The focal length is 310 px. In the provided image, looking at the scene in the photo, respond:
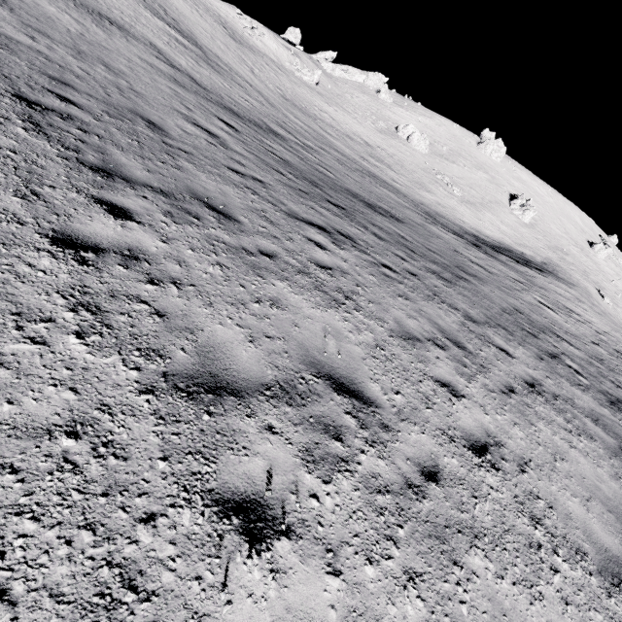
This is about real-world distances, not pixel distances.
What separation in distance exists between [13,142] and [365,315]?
5.76 m

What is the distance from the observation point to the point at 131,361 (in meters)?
2.75

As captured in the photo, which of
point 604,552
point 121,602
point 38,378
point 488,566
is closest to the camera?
point 121,602

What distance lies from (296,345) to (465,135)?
89.8m

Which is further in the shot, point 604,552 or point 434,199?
point 434,199

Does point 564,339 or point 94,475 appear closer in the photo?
point 94,475

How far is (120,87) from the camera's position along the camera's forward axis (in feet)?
29.1

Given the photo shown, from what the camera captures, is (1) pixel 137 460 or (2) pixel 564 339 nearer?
(1) pixel 137 460

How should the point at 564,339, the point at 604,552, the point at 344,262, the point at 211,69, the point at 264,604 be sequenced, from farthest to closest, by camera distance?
the point at 211,69, the point at 564,339, the point at 344,262, the point at 604,552, the point at 264,604

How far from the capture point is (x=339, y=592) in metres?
2.31

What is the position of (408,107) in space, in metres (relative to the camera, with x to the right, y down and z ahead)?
(22.77, -47.46, 72.50)

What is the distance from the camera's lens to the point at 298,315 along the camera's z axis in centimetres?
461

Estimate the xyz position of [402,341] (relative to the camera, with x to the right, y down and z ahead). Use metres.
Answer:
(1.69, 0.56, 5.71)

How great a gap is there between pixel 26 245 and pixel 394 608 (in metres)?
4.62

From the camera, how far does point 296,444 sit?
3021 mm

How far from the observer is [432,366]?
5.59m

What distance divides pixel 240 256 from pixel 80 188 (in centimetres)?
228

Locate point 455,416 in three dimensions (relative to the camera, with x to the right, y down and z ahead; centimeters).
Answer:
(224, 164, 482)

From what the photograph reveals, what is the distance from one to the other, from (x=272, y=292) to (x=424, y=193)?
44.5 meters

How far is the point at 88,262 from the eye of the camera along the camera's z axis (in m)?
3.32

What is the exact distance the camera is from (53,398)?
225 centimetres

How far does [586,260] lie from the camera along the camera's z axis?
6444 cm

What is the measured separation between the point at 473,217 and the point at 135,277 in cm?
5346
